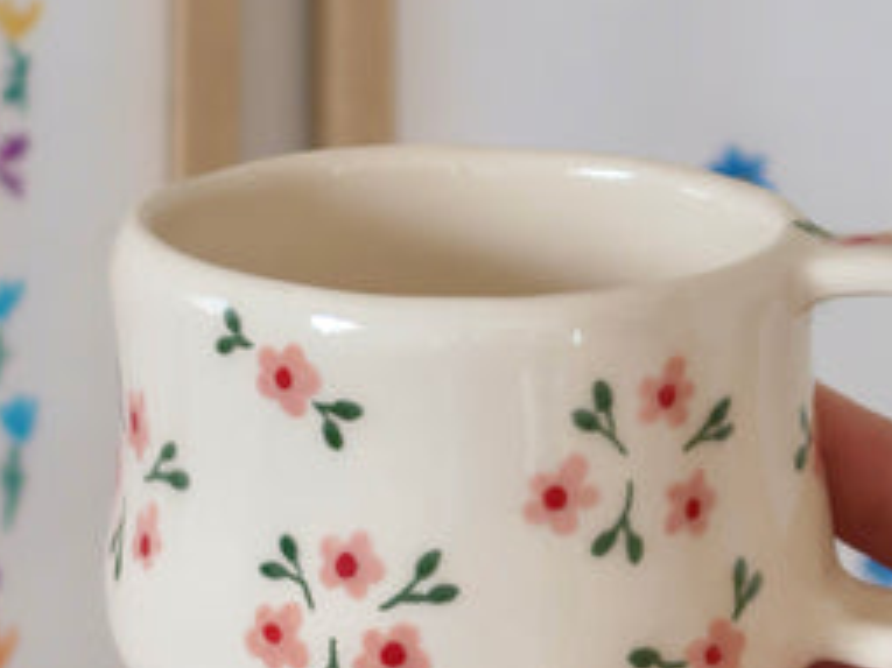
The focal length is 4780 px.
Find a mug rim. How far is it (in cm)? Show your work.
Position in the image: (432, 155)
Endpoints: (117, 239), (795, 225)
Size in pixels = √((795 - 117)² + (239 - 225)²) = 678 px
Physical size ≈ 9.0 cm
Distance = focal length · physical size / size in pixels = 4780 · 9.0 / 678 = 63.5 cm
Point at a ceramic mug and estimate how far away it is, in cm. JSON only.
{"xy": [529, 442], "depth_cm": 60.5}
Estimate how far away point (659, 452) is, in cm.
61.2
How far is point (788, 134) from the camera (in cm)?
82.6
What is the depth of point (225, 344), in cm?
61.1
